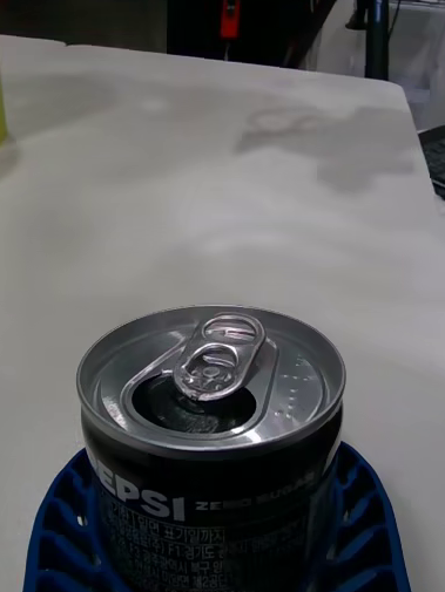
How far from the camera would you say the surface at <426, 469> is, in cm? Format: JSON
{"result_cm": 20.4}
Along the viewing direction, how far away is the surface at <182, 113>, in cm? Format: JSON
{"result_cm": 57.3}
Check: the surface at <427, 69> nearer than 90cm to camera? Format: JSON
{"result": false}
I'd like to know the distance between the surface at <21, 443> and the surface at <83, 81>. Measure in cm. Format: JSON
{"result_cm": 60.1}
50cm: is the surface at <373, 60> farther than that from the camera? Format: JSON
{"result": true}
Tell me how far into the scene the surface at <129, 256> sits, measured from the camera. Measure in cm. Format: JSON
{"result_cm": 32.1}
